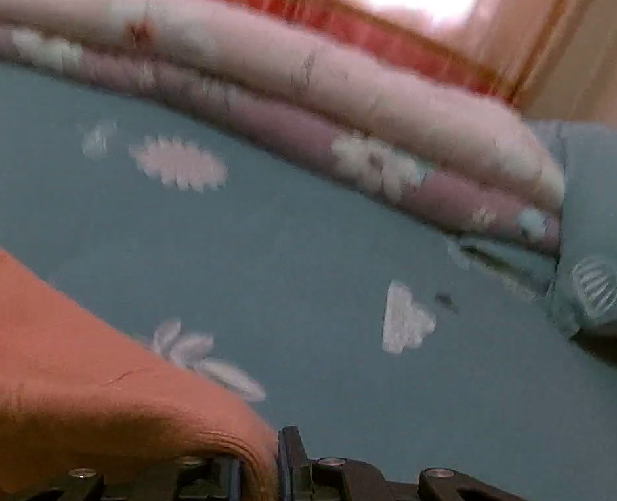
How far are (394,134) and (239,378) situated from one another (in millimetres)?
568

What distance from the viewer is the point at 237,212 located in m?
0.654

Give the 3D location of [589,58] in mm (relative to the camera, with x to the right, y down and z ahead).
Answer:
(1312, -943, 1889)

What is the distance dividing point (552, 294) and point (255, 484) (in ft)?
2.613

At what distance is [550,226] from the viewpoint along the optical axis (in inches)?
32.44

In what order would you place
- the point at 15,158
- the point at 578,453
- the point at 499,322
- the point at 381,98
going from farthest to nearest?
the point at 381,98
the point at 499,322
the point at 15,158
the point at 578,453

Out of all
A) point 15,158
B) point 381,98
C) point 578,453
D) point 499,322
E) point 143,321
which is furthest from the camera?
point 381,98

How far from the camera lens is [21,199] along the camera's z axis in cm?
51.4

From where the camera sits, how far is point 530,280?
0.815 m

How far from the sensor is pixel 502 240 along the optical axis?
2.747ft

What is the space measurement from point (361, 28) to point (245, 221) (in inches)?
69.55

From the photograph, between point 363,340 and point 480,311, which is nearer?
point 363,340

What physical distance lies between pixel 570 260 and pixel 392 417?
0.502 metres

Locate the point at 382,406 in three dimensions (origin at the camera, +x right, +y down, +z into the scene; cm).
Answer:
(7.4, 15.0, 45.5)

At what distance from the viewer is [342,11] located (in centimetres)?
204.9

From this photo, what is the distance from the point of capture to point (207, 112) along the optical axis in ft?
2.835

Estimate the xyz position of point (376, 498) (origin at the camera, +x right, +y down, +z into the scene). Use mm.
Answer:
(13, 43, 78)

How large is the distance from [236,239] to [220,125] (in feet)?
1.152

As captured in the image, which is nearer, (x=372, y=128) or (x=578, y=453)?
(x=578, y=453)

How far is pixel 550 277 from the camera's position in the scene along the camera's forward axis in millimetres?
815

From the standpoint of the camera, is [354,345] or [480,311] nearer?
[354,345]

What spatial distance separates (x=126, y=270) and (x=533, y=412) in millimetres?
504

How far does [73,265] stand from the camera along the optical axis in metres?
0.459
